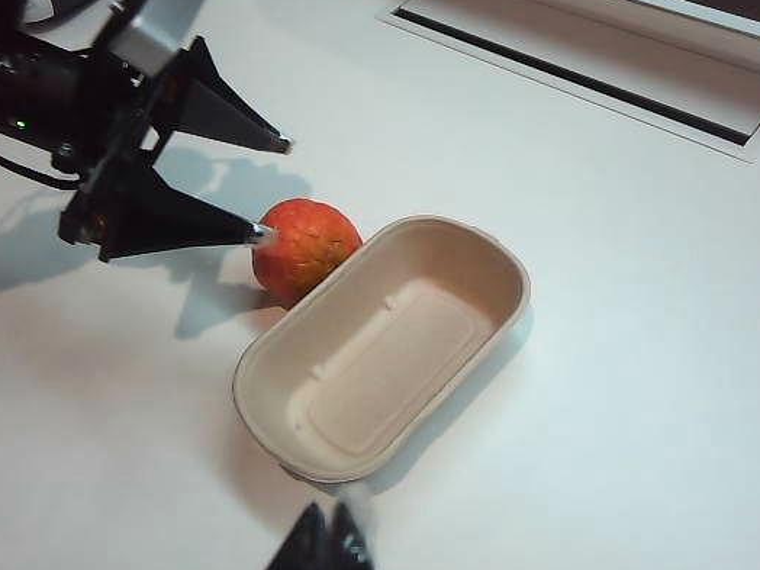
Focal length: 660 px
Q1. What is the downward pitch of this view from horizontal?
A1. approximately 52 degrees

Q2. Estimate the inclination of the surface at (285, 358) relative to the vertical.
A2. approximately 15 degrees

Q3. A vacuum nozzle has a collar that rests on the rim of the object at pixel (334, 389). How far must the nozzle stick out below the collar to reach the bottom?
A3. approximately 4.6 centimetres

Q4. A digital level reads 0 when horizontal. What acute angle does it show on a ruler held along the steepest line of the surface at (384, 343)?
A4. approximately 1 degree

